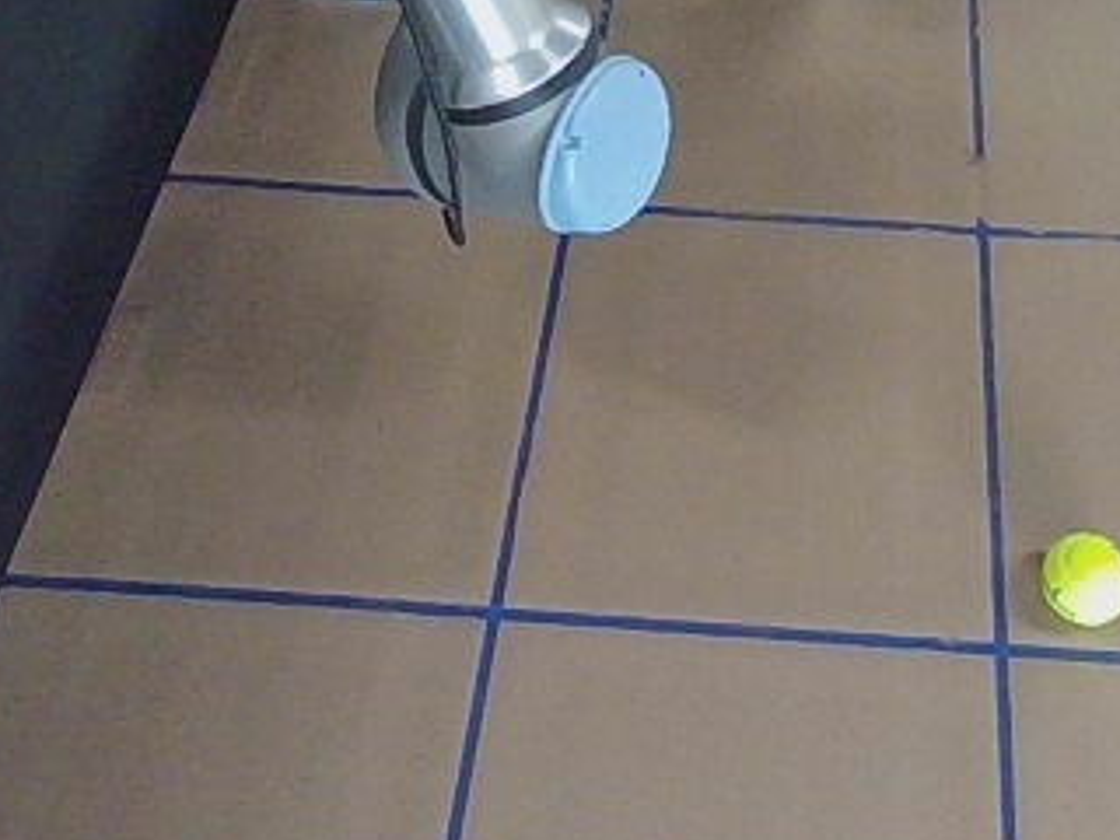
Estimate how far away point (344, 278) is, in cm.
120.3
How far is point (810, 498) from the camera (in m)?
1.08
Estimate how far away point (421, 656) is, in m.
1.00
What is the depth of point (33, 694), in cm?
98.4
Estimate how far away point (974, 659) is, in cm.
100.0
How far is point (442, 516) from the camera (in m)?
1.07
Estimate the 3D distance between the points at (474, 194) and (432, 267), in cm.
36.9
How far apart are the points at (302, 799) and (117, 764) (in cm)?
14.5
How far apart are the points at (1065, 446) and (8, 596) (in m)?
0.87
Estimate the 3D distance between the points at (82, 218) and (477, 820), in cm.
74.5
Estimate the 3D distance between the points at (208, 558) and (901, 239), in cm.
66.5
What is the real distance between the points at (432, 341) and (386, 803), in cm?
39.2
